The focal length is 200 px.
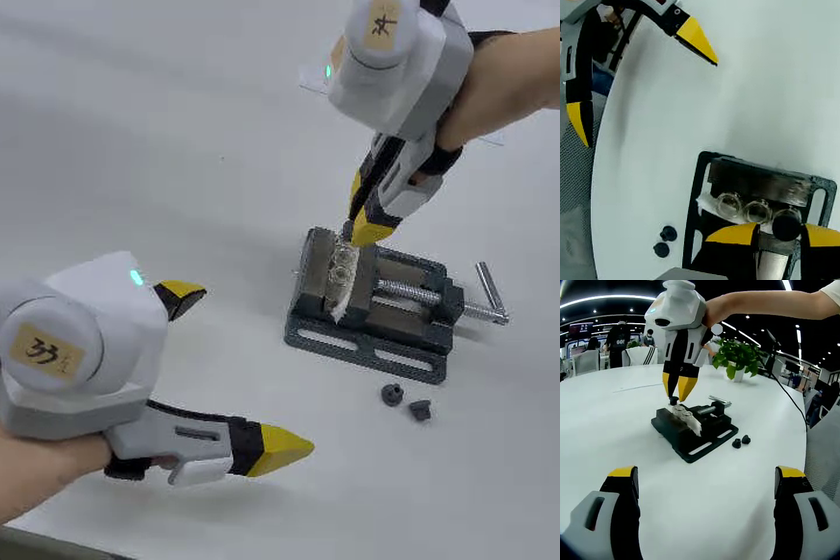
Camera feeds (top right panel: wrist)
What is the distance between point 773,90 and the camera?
0.630ft

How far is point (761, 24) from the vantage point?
0.680 ft

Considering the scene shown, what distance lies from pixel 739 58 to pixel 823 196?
17.1 cm

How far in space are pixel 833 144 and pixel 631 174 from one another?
239 millimetres

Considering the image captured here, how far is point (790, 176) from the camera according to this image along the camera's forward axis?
0.460 ft

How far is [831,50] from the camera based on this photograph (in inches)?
6.70

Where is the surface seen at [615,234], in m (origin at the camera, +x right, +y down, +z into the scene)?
(-0.139, 0.135, 0.266)

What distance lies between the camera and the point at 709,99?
0.723 feet

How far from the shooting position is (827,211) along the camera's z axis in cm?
15.4

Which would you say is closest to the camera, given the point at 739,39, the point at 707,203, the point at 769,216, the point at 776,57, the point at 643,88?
the point at 769,216

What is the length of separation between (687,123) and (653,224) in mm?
130

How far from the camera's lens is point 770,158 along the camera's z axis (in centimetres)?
18.7

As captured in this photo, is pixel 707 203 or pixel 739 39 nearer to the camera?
pixel 707 203

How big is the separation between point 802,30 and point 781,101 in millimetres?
93

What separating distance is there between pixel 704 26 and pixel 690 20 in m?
0.093

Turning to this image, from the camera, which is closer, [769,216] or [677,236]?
[769,216]

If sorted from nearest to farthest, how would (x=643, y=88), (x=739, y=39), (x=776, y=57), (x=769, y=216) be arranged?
(x=769, y=216) → (x=776, y=57) → (x=739, y=39) → (x=643, y=88)

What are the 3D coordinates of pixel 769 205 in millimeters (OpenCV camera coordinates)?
(48, 49, 139)

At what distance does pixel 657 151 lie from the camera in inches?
9.49

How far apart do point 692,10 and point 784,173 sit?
0.826ft

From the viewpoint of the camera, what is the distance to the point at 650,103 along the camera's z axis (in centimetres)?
25.4

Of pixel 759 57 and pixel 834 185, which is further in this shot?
pixel 759 57

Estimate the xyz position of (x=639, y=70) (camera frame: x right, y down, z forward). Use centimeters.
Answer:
(-9.2, -9.3, 27.3)
